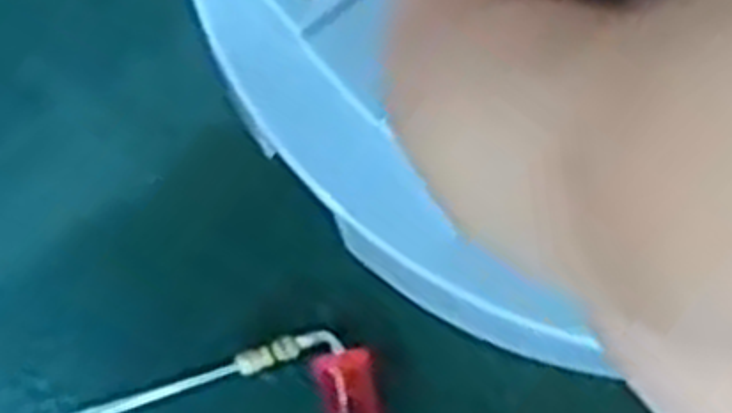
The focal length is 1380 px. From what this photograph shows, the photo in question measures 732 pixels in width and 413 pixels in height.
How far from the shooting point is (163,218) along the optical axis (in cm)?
13.8

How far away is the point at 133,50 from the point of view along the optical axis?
0.145 metres

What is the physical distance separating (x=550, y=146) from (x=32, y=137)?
8.3 cm

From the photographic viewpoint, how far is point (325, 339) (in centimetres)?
13.0

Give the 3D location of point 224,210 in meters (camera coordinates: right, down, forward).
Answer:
(-0.014, 0.000, 0.137)

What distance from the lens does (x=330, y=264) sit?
135 mm

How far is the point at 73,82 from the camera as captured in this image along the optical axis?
0.145 meters

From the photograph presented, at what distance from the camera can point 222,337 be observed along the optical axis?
0.441 ft

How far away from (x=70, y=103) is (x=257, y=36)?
0.028 meters

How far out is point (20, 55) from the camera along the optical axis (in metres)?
0.148

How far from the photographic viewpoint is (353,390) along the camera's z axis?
128 millimetres

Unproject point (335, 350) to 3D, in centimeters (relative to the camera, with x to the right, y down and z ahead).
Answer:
(-0.3, 1.3, 12.9)

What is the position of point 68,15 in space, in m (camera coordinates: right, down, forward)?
(-0.031, -0.020, 0.148)

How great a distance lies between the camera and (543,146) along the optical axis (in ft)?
0.246
